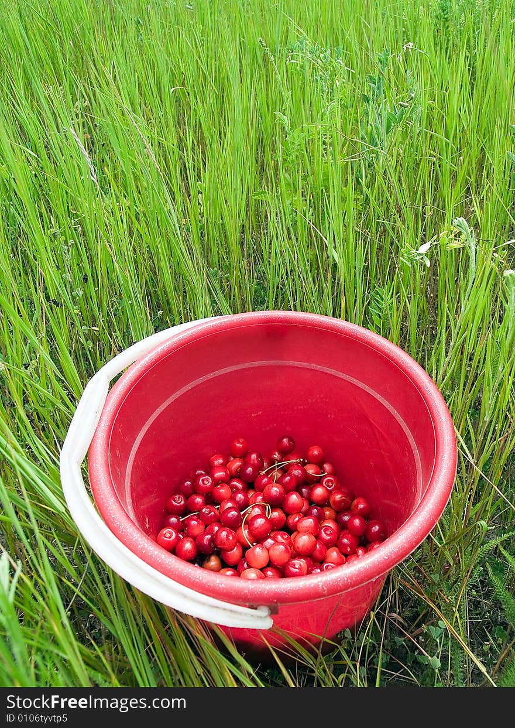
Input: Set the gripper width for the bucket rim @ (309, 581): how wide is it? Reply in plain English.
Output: I'd say 24.6 cm.
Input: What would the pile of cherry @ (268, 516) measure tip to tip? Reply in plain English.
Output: I make the pile of cherry @ (268, 516) about 19.0 cm.
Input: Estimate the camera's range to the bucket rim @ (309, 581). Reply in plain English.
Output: Close to 44.2 cm.
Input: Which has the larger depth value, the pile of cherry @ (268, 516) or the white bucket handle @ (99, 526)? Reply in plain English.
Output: The farther one is the pile of cherry.
